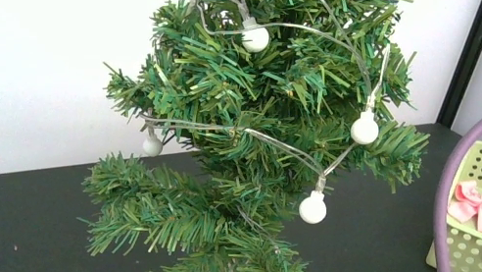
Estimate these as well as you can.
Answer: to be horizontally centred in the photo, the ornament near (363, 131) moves left.
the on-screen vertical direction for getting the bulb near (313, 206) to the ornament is up
